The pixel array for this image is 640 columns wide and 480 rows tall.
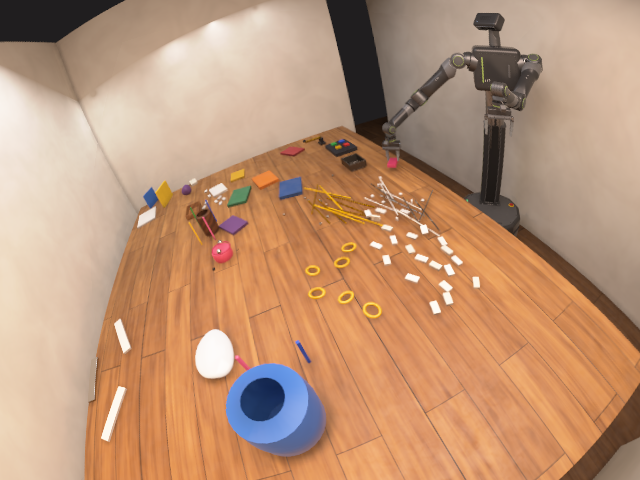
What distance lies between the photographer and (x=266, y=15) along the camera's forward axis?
2014 millimetres

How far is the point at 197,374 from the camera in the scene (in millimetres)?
969

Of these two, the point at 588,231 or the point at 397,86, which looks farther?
the point at 397,86

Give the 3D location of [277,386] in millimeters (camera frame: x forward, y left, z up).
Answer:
(815, 130, -450)

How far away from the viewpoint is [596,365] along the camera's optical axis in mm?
586

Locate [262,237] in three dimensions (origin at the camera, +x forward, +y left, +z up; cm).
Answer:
(154.7, 30.8, 1.3)

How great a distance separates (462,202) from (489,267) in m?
0.464

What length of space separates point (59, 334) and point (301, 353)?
1301 mm

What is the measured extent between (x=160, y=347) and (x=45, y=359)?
650mm

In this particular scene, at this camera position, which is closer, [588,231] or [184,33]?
[588,231]

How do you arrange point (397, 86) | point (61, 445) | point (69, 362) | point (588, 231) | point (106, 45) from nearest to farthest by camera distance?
point (61, 445)
point (69, 362)
point (588, 231)
point (106, 45)
point (397, 86)

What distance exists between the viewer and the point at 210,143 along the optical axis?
252.0 cm

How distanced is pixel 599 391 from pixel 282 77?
9.778 ft

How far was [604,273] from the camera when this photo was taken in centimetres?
135.0

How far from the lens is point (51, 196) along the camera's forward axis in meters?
1.295

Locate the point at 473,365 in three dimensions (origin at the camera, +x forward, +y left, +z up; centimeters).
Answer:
(76.7, -47.8, -39.1)

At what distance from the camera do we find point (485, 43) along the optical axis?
1.607 meters

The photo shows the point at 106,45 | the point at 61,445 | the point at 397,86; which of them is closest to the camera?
the point at 61,445

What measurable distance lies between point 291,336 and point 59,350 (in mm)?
1238

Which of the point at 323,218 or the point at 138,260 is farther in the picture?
the point at 138,260

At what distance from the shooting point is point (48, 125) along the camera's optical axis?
133.4 centimetres

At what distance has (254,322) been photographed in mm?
1115

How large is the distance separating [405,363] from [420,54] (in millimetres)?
2803
